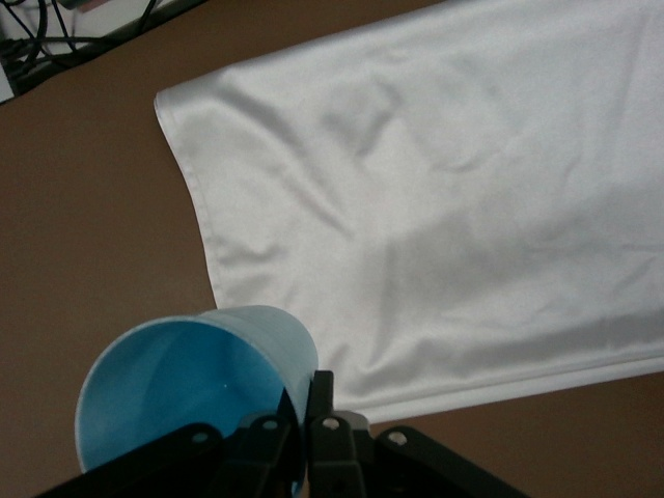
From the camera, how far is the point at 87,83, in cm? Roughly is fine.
Approx. 39cm.
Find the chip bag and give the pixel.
Chip bag not visible.
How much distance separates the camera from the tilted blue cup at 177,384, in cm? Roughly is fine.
Approx. 18cm.
